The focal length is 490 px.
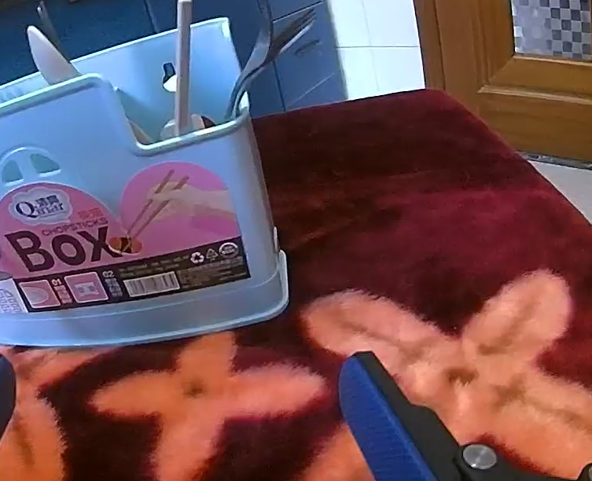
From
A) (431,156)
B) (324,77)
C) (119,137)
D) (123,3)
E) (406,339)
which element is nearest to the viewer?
(119,137)

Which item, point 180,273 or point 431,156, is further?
point 431,156

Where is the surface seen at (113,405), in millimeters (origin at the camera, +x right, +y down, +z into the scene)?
(-80, 76, 200)

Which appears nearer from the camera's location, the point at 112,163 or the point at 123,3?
the point at 112,163

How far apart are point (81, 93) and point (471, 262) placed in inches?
8.37

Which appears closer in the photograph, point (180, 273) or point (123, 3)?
point (180, 273)

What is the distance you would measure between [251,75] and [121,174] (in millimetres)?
70

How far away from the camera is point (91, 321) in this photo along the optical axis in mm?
239

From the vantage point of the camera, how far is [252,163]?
21.6 centimetres

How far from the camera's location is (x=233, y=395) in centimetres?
20.0

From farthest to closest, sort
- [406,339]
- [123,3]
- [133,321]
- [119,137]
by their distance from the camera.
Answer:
[123,3], [133,321], [406,339], [119,137]

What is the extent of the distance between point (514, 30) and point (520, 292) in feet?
4.324

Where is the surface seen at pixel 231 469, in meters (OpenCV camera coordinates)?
(-0.021, 0.087, 0.168)

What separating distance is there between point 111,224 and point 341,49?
1.526m

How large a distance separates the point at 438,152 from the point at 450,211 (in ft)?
0.275

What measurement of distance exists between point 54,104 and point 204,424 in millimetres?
147

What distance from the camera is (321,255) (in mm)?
284

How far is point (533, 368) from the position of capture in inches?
7.33

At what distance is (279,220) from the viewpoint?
32.5cm

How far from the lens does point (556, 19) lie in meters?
1.151

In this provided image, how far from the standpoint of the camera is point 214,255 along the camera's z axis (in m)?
0.225

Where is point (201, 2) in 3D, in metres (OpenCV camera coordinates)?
(-0.189, -0.535, 0.976)

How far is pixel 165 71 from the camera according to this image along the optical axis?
0.232 meters
